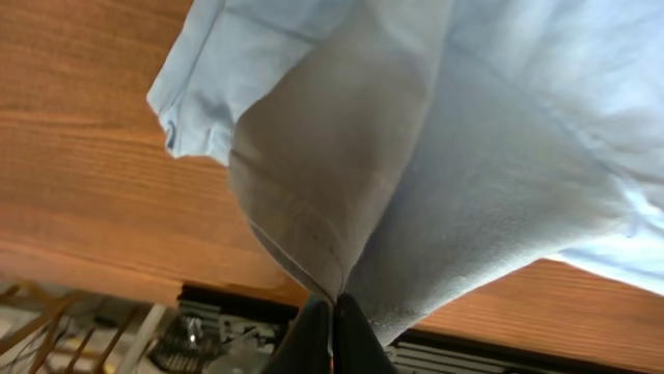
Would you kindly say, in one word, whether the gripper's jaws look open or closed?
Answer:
Closed
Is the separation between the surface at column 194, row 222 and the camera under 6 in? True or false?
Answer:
false
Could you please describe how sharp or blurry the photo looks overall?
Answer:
The photo looks rather soft and blurry overall.
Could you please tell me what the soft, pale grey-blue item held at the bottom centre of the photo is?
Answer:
A piece of cloth
